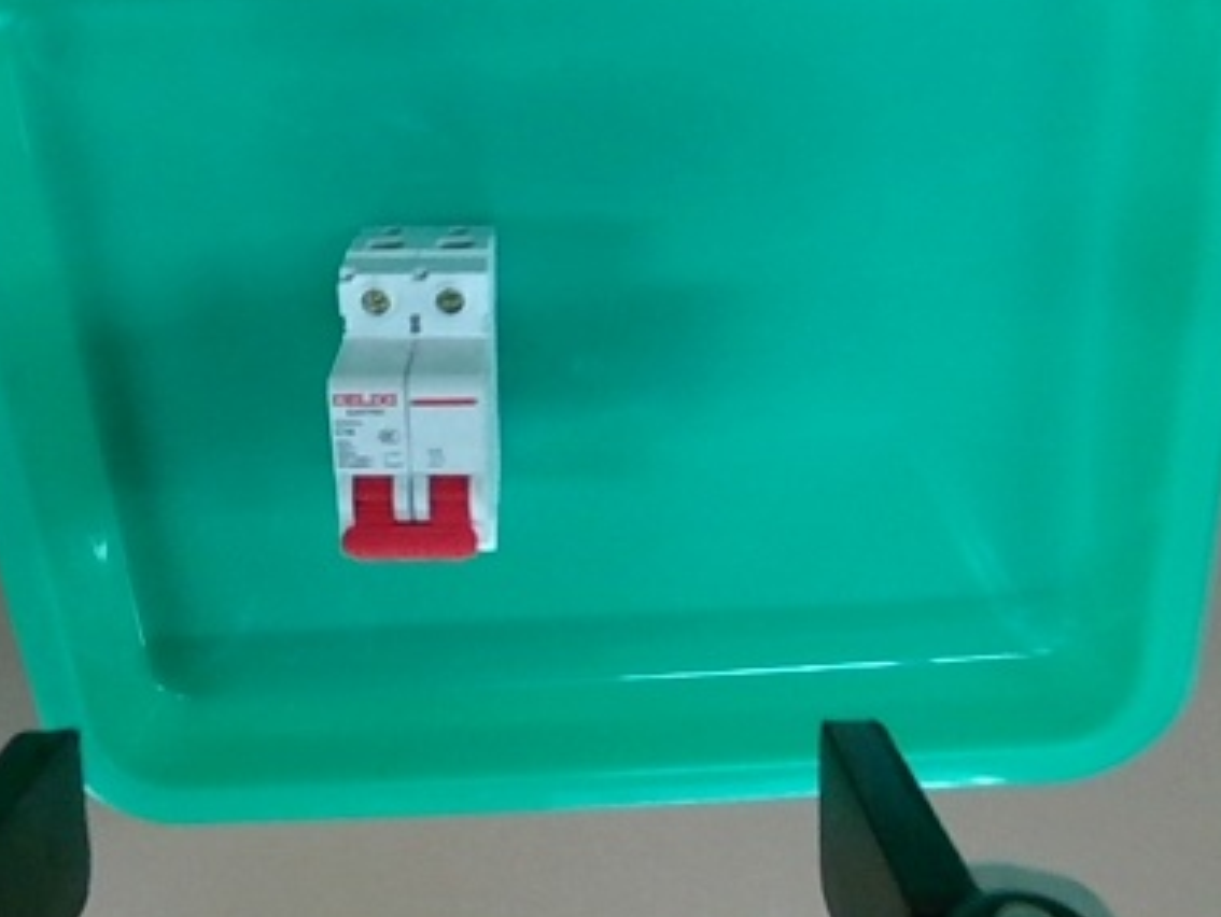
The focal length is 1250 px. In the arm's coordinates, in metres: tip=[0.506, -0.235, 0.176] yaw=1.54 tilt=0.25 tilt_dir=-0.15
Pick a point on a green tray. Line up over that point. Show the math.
Green tray: at (867, 159)
Spot straight below the gripper: (502, 306)
Offset right in the picture ~ 0.094 m
Offset up in the picture ~ 0.029 m
Picture right, in the arm's axes = (cos(yaw), sin(yaw)) = (cos(1.54), sin(1.54)) = (0.031, 1.000)
Picture up, in the arm's axes = (-sin(yaw), cos(yaw)) = (-1.000, 0.031)
Move = offset right * picture right + offset up * picture up = 0.094 * (0.031, 1.000) + 0.029 * (-1.000, 0.031) = (-0.026, 0.095) m
Goal = tip + move = (0.506, -0.235) + (-0.026, 0.095) = (0.480, -0.140) m
Distance to move = sqrt((-0.026)**2 + 0.095**2) = 0.098 m
Lined up before the move (within 0.02 m)? 0.098 >= 0.02, so no
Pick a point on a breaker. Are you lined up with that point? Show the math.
Breaker: at (415, 369)
Spot straight below the gripper: (502, 306)
Offset right in the picture ~ -0.019 m
Offset up in the picture ~ -0.006 m
Picture right, in the arm's axes = (cos(yaw), sin(yaw)) = (cos(1.54), sin(1.54)) = (0.031, 1.000)
Picture up, in the arm's axes = (-sin(yaw), cos(yaw)) = (-1.000, 0.031)
Move = offset right * picture right + offset up * picture up = -0.019 * (0.031, 1.000) + (-0.006) * (-1.000, 0.031) = (0.005, -0.019) m
Goal = tip + move = (0.506, -0.235) + (0.005, -0.019) = (0.511, -0.254) m
Distance to move = sqrt(0.005**2 + (-0.019)**2) = 0.01965 m
Lined up (within 0.02 m)? 0.01965 < 0.02, so yes
